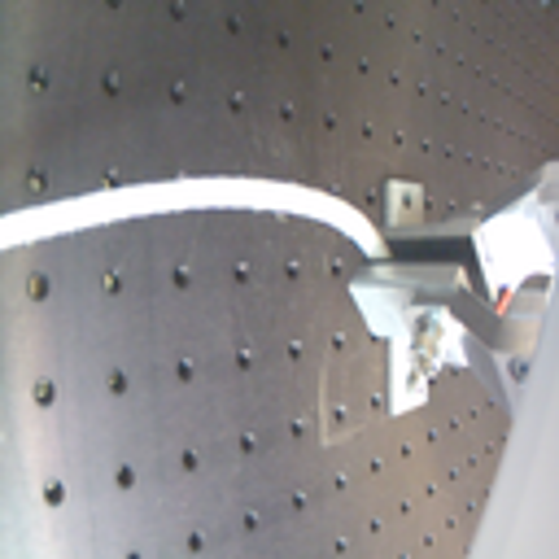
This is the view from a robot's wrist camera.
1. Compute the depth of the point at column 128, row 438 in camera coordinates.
Roughly 5.8 in
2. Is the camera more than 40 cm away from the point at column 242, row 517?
No
